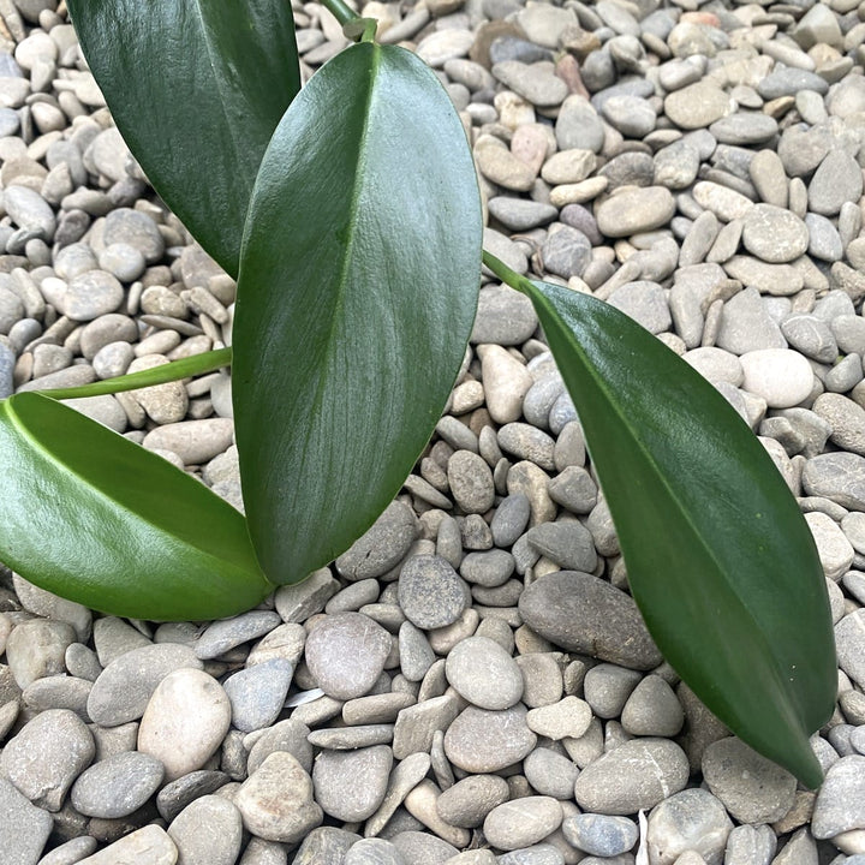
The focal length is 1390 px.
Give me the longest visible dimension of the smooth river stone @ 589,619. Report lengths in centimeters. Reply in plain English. 4.6 cm, roughly.
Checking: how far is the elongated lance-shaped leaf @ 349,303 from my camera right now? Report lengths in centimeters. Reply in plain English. It's roughly 37.4 cm from the lens.
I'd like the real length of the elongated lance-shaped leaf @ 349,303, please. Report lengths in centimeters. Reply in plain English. Probably 14.5 cm.
